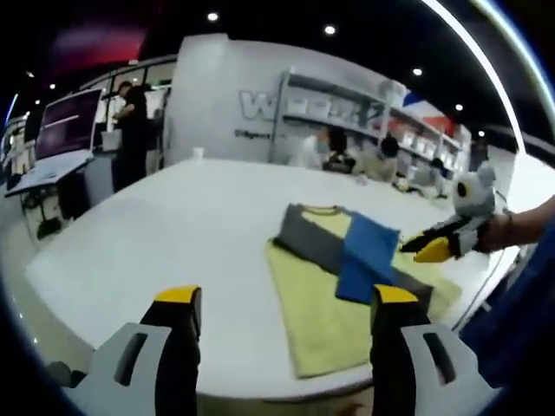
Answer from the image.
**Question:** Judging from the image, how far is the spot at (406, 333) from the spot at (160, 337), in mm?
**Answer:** It's about 107 mm.

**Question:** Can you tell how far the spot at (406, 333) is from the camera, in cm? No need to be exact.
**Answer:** Around 5 cm.

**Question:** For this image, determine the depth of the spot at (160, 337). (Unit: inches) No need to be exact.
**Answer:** 2 in from the camera.

